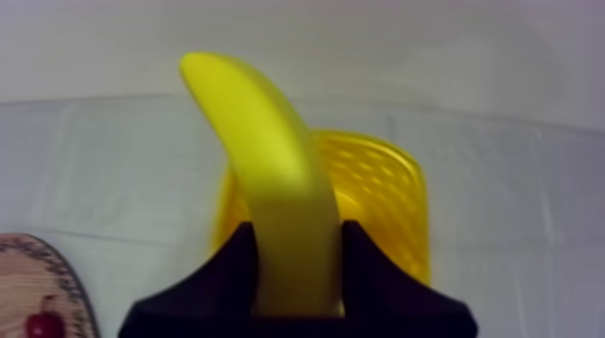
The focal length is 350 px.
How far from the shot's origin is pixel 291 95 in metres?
0.445

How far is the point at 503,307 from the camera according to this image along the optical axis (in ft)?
1.164

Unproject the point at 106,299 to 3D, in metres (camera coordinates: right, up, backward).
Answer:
(-0.231, -0.146, -0.324)

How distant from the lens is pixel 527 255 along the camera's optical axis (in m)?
0.382

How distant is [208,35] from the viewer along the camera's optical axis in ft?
1.251

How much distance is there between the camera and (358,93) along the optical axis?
44.1cm

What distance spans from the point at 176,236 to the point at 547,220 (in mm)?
480

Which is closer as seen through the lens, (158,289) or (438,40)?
(158,289)

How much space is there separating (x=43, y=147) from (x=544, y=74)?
707 mm

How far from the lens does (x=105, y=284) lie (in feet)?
1.084

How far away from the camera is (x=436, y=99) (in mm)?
445

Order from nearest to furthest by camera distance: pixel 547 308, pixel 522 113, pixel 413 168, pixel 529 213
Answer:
pixel 413 168, pixel 547 308, pixel 529 213, pixel 522 113

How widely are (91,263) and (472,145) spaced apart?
0.505 meters

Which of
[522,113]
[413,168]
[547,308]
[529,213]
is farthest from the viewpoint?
[522,113]

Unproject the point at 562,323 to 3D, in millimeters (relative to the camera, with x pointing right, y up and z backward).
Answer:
(334, -205, -348)

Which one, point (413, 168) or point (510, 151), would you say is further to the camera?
point (510, 151)

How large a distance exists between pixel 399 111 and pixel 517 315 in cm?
30.7

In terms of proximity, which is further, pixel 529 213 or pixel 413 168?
pixel 529 213

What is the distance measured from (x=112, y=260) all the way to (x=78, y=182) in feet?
0.376

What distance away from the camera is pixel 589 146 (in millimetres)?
464

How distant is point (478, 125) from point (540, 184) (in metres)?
0.128

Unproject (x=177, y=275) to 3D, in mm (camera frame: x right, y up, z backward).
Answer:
(-145, -113, -345)

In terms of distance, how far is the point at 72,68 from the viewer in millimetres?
399
